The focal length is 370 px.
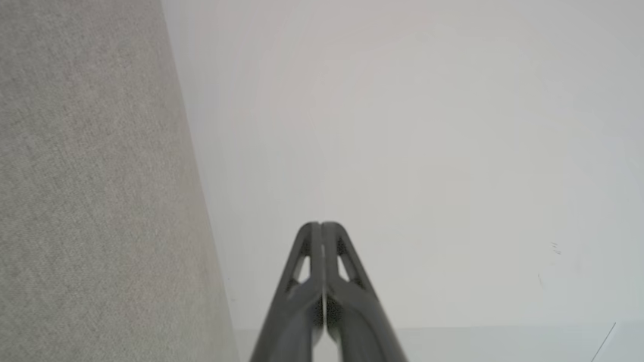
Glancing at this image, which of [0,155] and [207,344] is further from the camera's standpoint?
[207,344]

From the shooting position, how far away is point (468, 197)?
605mm

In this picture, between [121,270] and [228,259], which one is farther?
[228,259]

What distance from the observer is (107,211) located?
23.5cm

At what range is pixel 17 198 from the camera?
168 mm

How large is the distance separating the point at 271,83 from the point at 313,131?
9.5 cm

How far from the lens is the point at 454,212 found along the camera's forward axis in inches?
24.55

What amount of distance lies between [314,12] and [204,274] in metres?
0.356

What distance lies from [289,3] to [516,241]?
52.4 centimetres

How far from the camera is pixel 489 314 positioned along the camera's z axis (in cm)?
73.9

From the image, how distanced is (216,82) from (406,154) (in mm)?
308

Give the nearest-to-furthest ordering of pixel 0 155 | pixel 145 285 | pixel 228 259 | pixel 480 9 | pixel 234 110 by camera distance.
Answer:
pixel 0 155 → pixel 145 285 → pixel 480 9 → pixel 234 110 → pixel 228 259

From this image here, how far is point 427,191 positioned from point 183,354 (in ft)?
1.400

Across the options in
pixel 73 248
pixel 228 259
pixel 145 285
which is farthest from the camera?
pixel 228 259

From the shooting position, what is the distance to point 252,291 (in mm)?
785

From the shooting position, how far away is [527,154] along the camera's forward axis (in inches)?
21.49

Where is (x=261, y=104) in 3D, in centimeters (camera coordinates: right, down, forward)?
(-9.2, -11.7, 56.3)

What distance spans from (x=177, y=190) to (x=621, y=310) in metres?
0.834

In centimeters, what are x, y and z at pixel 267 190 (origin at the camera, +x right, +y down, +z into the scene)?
(-9.2, 1.5, 64.2)

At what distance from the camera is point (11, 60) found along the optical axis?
0.166 metres

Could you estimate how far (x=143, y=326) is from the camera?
27.1cm

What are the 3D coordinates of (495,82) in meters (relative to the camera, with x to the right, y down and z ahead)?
(0.236, -0.134, 0.498)
